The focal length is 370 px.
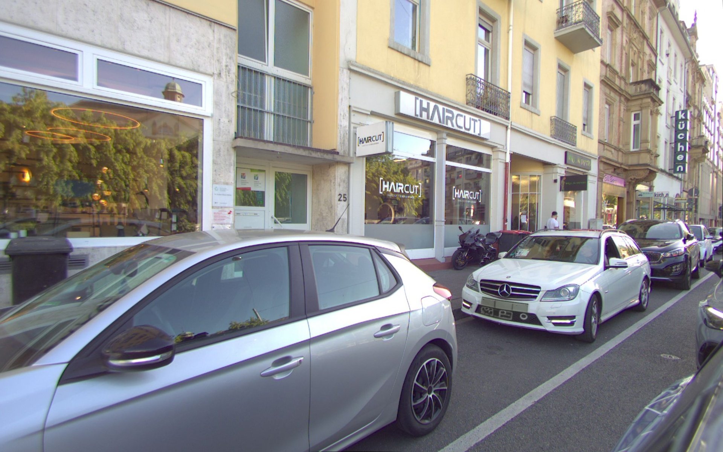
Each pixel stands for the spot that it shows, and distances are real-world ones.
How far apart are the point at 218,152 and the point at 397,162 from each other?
1106 cm

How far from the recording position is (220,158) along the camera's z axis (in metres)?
6.12

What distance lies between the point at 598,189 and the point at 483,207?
9902mm

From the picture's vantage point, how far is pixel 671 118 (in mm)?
28375

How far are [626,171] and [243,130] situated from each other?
22004mm

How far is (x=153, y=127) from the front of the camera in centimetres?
927

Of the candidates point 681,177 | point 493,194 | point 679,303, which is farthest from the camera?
point 681,177

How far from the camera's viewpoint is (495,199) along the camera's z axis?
12.1 meters

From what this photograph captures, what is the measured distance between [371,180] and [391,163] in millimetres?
1377

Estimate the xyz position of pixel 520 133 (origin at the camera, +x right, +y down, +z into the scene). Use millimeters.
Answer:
(5585, -2895, 12774)

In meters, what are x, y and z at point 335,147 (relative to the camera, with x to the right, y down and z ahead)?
(-0.45, -1.49, 7.82)

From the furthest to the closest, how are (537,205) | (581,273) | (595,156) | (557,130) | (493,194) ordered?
1. (595,156)
2. (537,205)
3. (557,130)
4. (493,194)
5. (581,273)

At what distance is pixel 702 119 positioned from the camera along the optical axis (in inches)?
1526

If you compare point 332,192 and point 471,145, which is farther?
point 471,145

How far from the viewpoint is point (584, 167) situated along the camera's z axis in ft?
55.4

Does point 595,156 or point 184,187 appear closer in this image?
point 184,187

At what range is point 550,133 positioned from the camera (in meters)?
14.1

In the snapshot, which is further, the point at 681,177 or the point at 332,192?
the point at 681,177

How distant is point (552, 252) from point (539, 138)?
8.45 metres

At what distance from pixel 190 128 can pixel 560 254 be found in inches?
286

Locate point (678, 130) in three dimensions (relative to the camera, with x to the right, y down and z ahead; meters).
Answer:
(26.31, -7.16, 30.53)

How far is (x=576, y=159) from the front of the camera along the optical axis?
52.2 feet

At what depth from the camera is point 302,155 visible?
7201 mm
